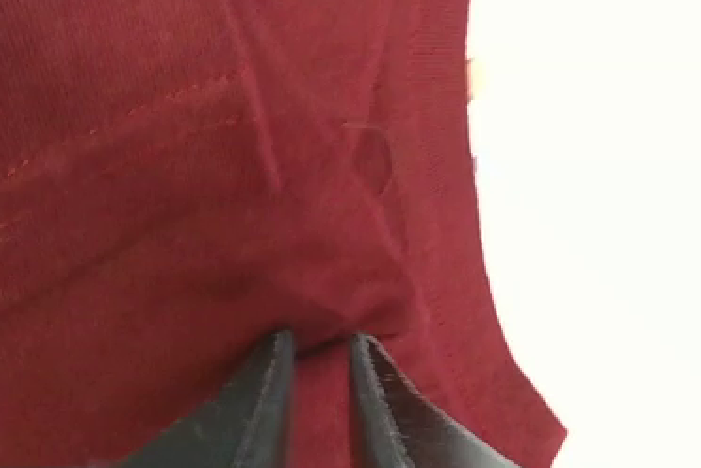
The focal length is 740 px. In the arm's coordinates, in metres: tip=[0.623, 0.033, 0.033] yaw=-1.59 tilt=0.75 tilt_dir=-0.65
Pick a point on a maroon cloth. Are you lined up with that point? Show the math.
Maroon cloth: at (85, 85)
Where the gripper would land if it went straight down: (314, 350)
Gap right in the image ≈ -0.041 m
Gap up in the image ≈ 0.053 m
Image right, in the arm's axes = (cos(yaw), sin(yaw)) = (cos(-1.59), sin(-1.59)) = (-0.019, -1.000)
Image up, in the arm's axes = (-sin(yaw), cos(yaw)) = (1.000, -0.019)
Move = gap right × image right + gap up × image up = -0.041 × (-0.019, -1.000) + 0.053 × (1.000, -0.019) = (0.054, 0.040) m
Target = tip + move = (0.623, 0.033) + (0.054, 0.040) = (0.677, 0.073) m
Distance to move = √(0.054² + 0.040²) = 0.067 m
Lined up (within 0.02 m)? 0.067 ≥ 0.02, so no
